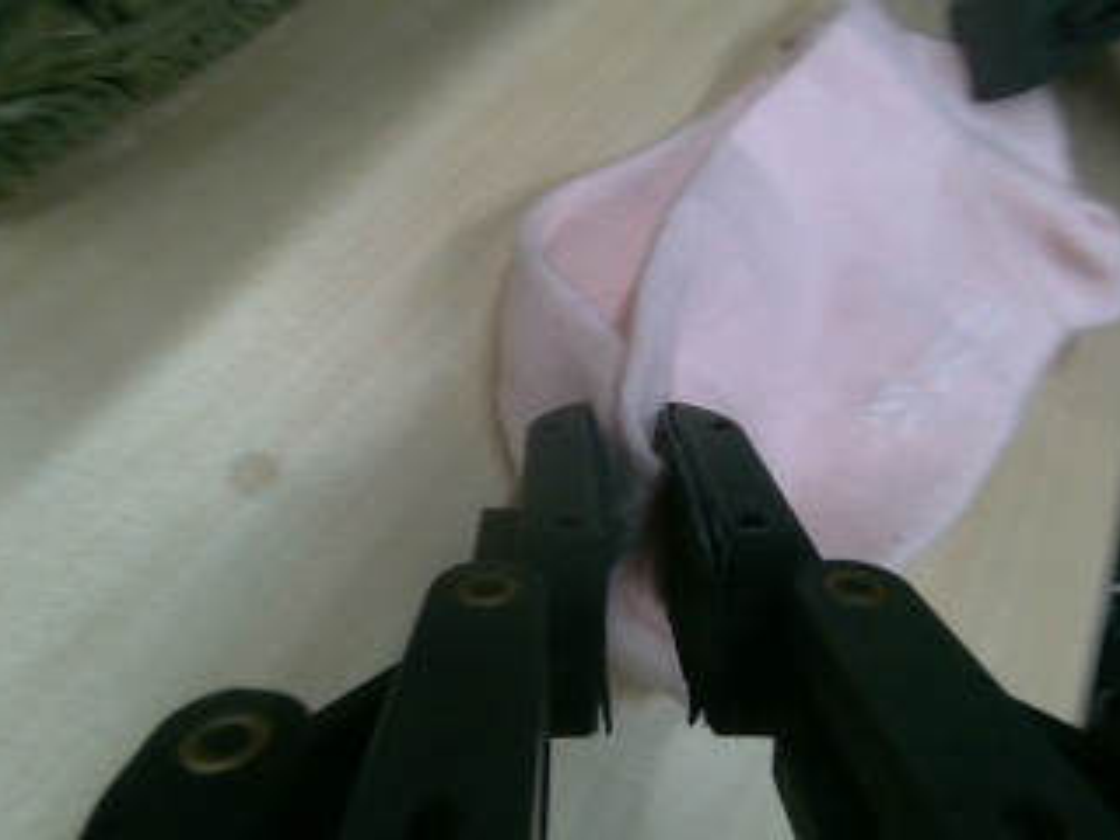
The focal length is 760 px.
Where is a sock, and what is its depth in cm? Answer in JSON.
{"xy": [866, 299], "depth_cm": 14.7}
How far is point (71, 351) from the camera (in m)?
0.10
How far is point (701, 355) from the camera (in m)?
0.12
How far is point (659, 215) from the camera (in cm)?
12.8
